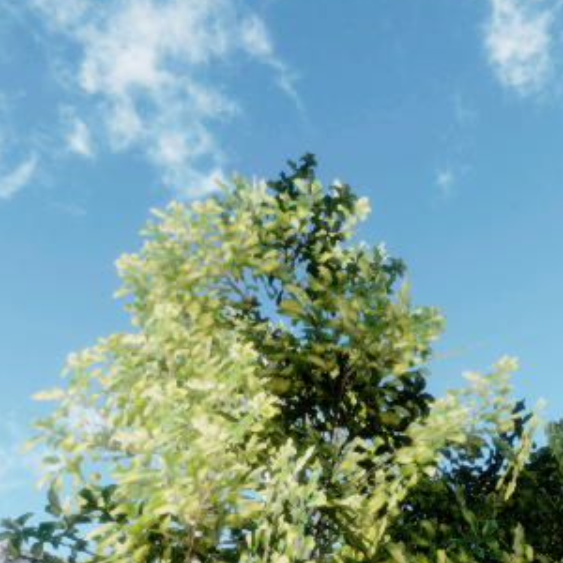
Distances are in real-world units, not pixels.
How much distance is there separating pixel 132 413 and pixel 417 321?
8.02 feet

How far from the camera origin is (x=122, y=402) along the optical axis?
4.60m

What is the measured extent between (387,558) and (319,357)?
2189mm

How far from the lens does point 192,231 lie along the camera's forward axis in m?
6.10

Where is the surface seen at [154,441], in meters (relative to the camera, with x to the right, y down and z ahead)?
(-0.88, 1.18, 4.28)

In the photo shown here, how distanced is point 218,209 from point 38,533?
3.68 metres

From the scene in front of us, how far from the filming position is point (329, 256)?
6.85m

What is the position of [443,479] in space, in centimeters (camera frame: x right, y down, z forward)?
(194, 237, 666)

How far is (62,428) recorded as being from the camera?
452 centimetres

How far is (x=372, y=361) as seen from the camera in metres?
4.33

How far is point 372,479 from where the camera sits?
455 cm

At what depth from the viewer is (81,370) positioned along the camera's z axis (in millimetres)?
4577

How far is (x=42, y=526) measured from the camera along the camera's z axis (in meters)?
2.94

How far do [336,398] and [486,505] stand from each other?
190 cm

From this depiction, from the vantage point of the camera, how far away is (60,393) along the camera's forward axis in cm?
449

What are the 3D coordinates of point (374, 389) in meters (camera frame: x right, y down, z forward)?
(0.72, 0.85, 4.45)
